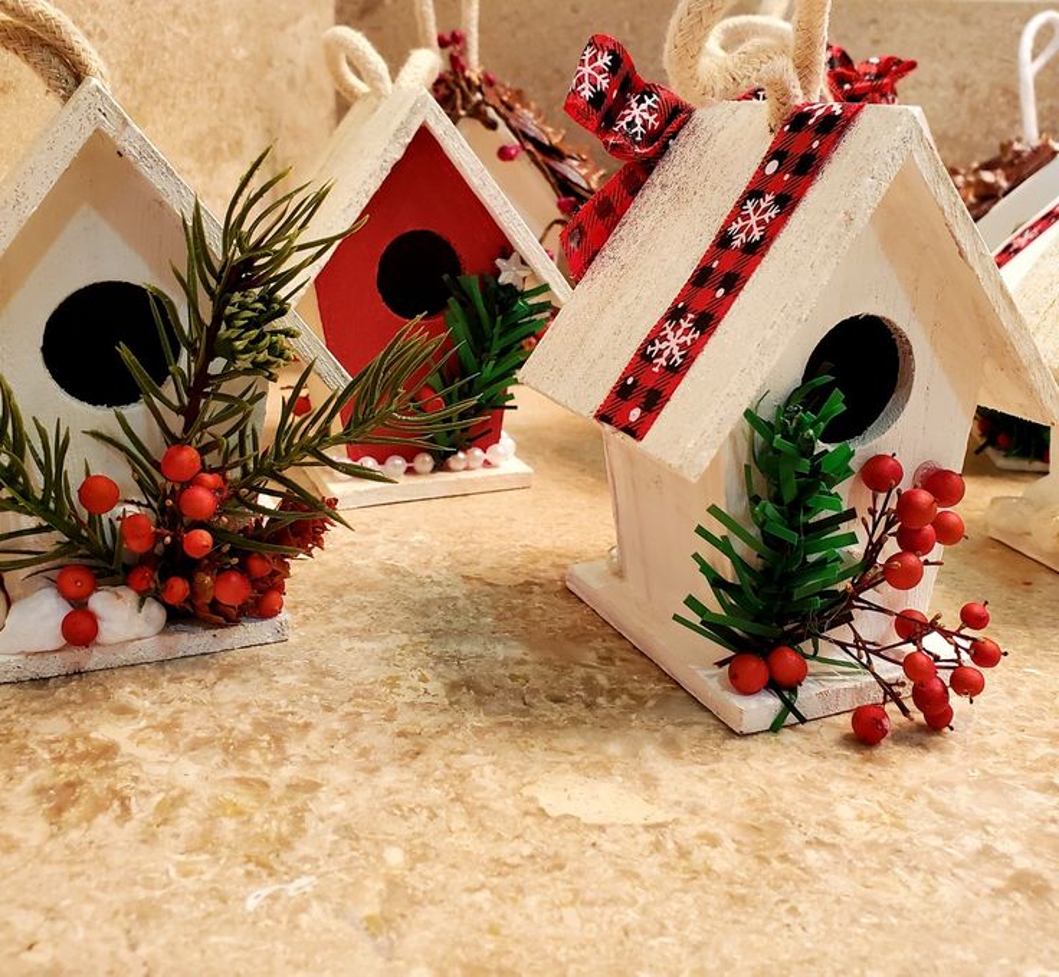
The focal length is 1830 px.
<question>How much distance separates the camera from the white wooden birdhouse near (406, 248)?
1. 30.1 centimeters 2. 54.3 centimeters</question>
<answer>2. 54.3 centimeters</answer>
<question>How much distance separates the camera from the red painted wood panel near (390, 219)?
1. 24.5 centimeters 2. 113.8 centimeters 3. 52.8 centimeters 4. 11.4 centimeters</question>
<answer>3. 52.8 centimeters</answer>
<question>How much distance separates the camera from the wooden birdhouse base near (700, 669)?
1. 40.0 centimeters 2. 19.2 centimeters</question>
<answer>1. 40.0 centimeters</answer>
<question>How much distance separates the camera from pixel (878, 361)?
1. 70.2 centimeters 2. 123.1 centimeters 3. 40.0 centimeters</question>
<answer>3. 40.0 centimeters</answer>
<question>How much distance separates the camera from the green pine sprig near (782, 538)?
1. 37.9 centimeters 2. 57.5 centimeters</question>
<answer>1. 37.9 centimeters</answer>
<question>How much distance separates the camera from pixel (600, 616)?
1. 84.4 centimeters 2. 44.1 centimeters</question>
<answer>2. 44.1 centimeters</answer>
